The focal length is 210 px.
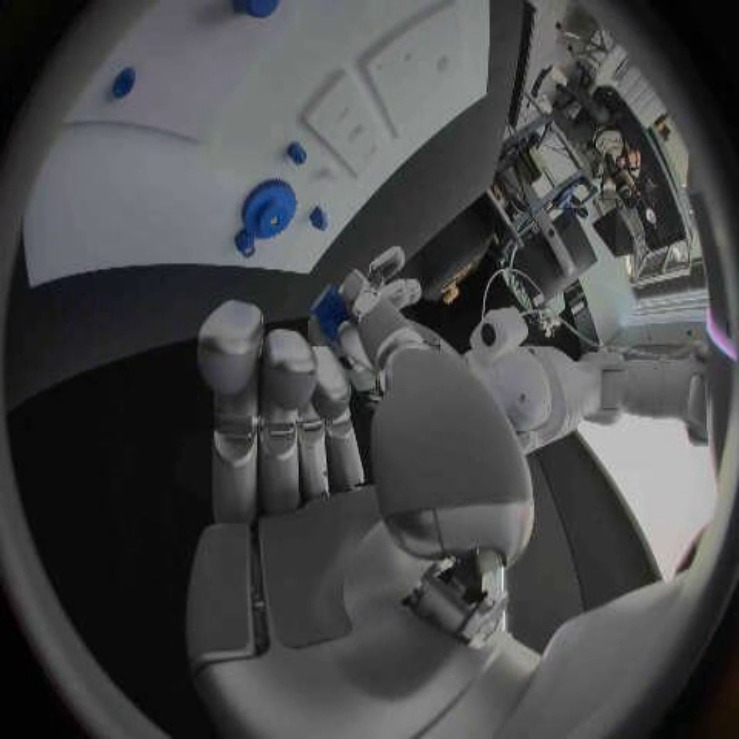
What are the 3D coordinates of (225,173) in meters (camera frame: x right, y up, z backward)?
(-0.114, 0.130, -0.121)

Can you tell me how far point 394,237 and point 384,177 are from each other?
208 millimetres

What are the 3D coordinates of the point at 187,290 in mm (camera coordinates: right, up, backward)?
(-209, 74, -188)

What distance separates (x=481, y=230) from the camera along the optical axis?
3.335 ft

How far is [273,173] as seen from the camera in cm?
15.3

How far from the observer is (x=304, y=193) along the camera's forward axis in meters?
0.197

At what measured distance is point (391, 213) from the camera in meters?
0.348

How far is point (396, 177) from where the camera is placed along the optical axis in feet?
0.874

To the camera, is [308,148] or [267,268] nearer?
[308,148]

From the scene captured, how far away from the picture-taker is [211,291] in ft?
0.729

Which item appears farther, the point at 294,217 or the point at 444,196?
the point at 444,196

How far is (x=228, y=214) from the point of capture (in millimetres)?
156

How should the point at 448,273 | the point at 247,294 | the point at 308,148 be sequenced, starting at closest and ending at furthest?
the point at 308,148, the point at 247,294, the point at 448,273

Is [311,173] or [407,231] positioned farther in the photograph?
[407,231]

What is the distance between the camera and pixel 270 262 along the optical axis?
0.258m

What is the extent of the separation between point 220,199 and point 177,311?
0.140 m

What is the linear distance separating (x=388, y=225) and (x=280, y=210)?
269mm

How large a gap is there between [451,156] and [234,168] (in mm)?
345

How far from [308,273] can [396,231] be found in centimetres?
21.5

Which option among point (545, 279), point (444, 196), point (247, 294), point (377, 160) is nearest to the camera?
point (377, 160)

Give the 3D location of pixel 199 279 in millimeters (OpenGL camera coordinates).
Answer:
(-193, 83, -191)

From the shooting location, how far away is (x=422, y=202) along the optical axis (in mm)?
372

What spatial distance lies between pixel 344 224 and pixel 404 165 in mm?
116
